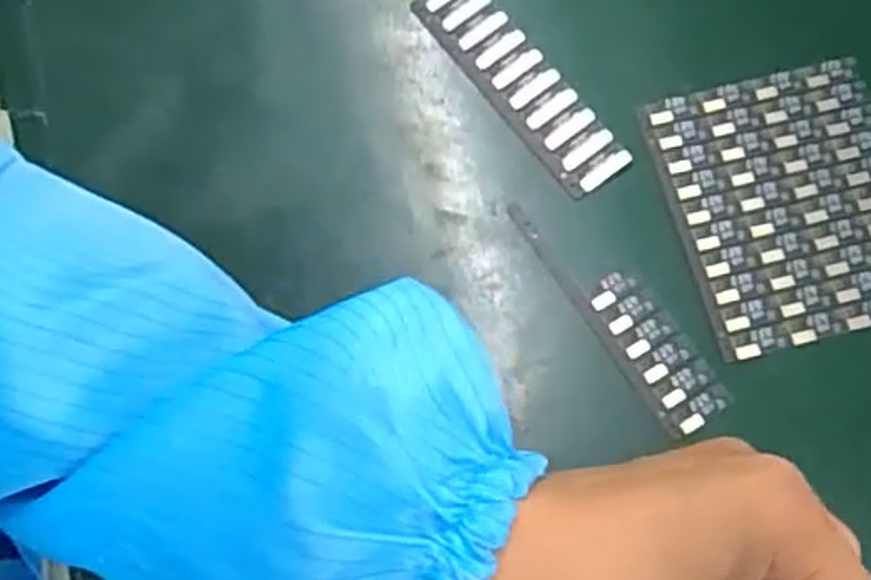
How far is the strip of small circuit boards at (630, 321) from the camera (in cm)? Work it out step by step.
Opposite edges: (516, 204), (692, 437)
True size: about 9.8 cm
Apparent size = sqrt((692 - 516)^2 + (437 - 204)^2) = 292 px
Focal length: about 950 px
Depth = focal length * true size / apparent size = 950 * 9.8 / 292 = 31.9 cm
